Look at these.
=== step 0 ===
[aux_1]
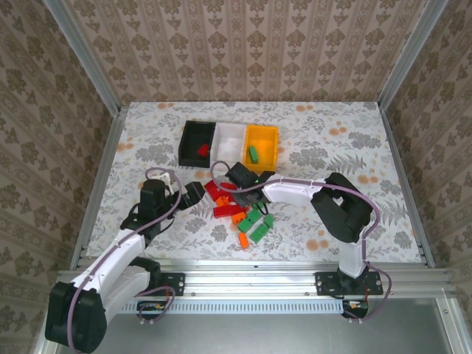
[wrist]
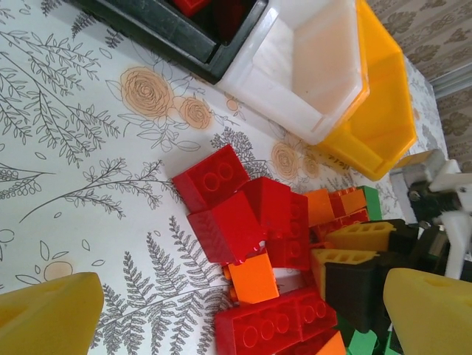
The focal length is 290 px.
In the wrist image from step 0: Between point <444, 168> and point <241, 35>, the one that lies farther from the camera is point <241, 35>.
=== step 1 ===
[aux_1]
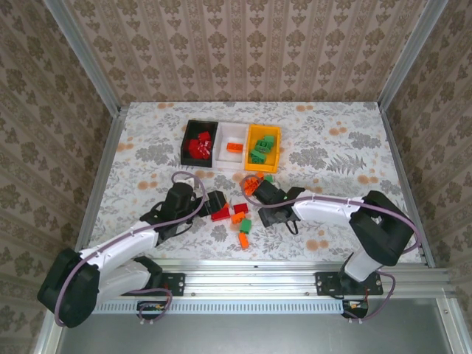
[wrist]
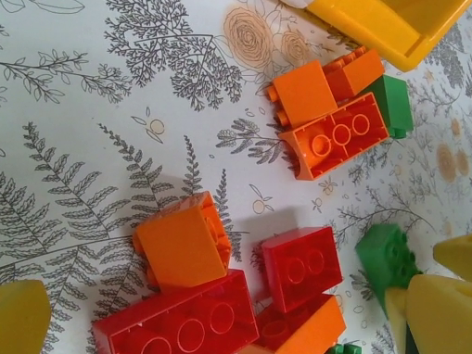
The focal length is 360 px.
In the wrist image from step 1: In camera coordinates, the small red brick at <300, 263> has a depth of 19.0 centimeters.
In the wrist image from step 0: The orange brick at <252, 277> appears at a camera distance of 20.0 centimeters.
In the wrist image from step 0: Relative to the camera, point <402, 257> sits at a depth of 19.1 centimeters.
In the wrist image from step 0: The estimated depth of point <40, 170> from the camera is 15.5 centimeters.
